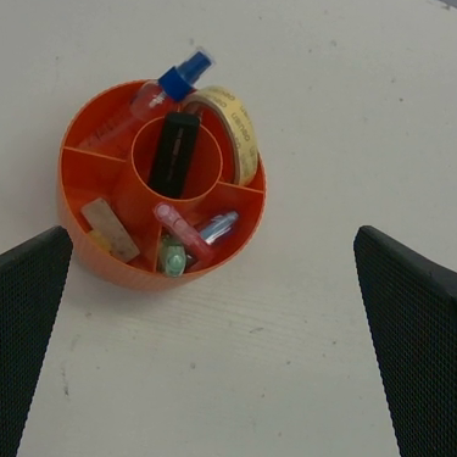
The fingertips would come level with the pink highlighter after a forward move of 9.6 cm.
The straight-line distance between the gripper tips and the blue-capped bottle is 21.5 cm.
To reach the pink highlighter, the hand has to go left.
